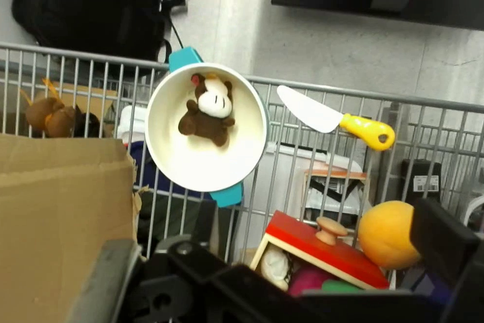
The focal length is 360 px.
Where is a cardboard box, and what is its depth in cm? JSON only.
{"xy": [37, 200], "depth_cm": 31.4}
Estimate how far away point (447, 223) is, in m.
0.134
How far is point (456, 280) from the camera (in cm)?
12.9
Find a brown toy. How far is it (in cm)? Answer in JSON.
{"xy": [206, 121], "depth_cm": 37.8}
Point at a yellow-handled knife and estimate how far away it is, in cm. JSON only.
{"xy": [317, 115], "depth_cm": 38.3}
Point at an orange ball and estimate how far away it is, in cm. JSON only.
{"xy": [388, 249], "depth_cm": 33.4}
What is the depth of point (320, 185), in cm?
77.2
